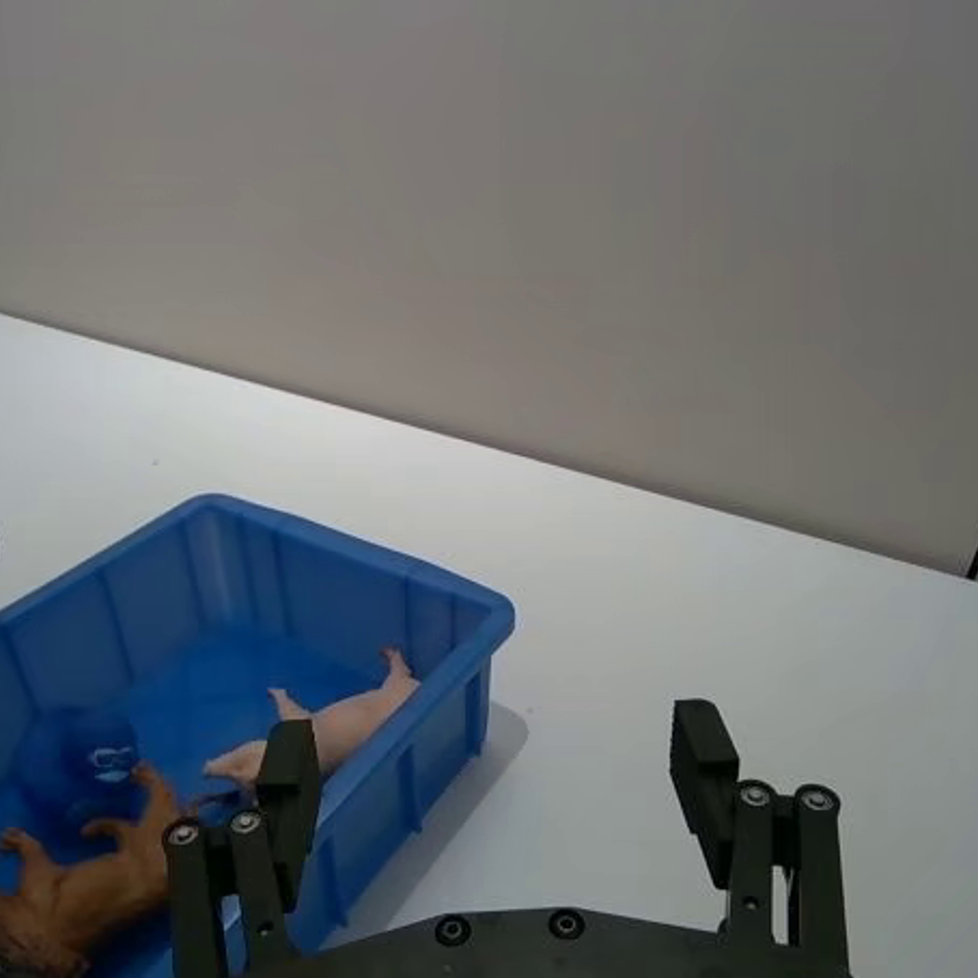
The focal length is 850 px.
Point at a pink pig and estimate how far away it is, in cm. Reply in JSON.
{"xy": [347, 722], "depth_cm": 34.4}
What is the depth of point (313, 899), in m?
0.276
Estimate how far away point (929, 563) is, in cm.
49.2
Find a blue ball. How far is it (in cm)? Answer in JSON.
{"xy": [78, 755], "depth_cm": 32.3}
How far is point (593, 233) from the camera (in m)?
0.505
